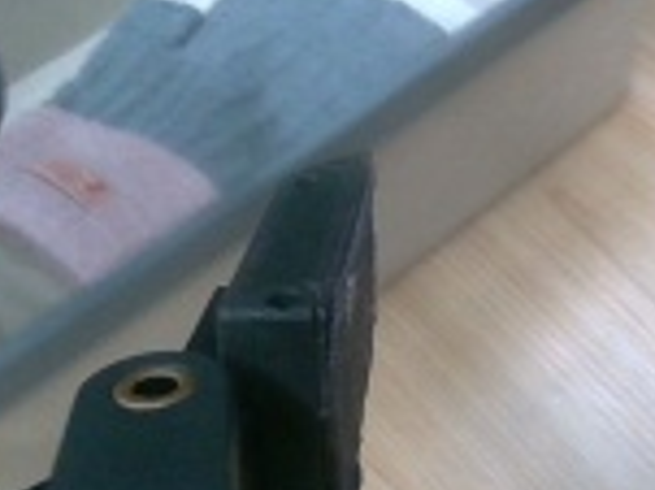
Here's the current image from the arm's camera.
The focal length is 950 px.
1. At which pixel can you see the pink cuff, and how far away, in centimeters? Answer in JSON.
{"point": [80, 197], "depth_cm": 27.8}
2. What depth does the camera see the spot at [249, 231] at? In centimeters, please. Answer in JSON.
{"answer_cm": 22.1}
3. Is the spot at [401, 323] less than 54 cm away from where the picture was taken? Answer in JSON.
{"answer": true}
